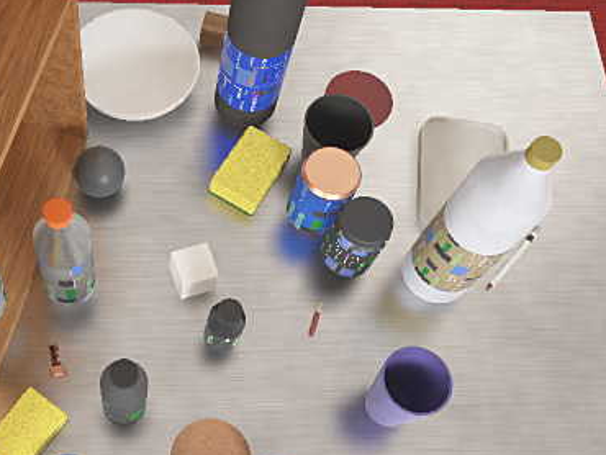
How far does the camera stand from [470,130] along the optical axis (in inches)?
48.39

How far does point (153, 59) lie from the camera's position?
1.179 metres

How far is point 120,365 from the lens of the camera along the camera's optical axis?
0.842 meters

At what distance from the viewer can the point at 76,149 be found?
1.084 meters

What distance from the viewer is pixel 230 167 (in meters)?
1.094

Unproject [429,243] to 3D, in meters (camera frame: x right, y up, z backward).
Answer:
(0.147, -0.019, -1.022)

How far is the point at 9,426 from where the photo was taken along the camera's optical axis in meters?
0.894

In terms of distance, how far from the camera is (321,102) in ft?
3.641

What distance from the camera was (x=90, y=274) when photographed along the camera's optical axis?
0.961 meters

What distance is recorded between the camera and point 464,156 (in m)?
1.208

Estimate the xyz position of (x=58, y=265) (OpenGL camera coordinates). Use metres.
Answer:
(-0.270, -0.042, -0.885)
